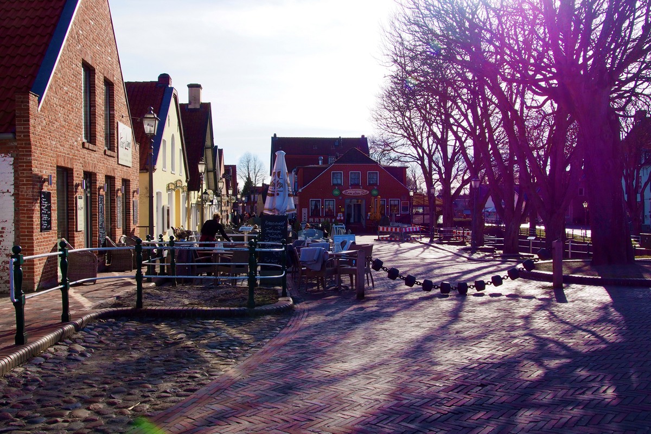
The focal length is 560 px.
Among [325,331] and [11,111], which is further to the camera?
[11,111]

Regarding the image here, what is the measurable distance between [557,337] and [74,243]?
10.3 metres

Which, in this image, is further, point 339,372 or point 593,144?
point 593,144

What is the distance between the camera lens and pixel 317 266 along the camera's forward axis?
11.3 meters

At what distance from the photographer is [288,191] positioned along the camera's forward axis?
17922 mm

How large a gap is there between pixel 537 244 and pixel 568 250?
281 centimetres

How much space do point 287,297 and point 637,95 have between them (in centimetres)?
1261

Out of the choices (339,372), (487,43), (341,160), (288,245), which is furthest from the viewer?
(341,160)

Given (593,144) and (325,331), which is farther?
(593,144)

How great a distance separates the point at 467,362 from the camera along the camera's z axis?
567cm

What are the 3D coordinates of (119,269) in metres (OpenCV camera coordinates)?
(-5.20, 1.33, 14.02)

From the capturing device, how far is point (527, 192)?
70.7 feet

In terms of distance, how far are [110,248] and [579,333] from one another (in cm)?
673

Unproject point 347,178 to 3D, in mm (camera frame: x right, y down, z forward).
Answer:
(2295, -3995, 58000)

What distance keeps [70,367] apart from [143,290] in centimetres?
481

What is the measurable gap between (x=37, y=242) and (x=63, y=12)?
5.13 meters

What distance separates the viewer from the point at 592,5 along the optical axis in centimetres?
1440

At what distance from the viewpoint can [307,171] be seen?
63625 millimetres

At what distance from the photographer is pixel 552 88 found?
52.0 ft

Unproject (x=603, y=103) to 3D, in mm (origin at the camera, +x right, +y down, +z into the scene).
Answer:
(7471, -3054, 14922)

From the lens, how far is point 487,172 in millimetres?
22750

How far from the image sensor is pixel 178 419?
4.15m

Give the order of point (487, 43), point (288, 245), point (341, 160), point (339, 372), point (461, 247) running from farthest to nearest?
point (341, 160) > point (461, 247) > point (487, 43) > point (288, 245) > point (339, 372)
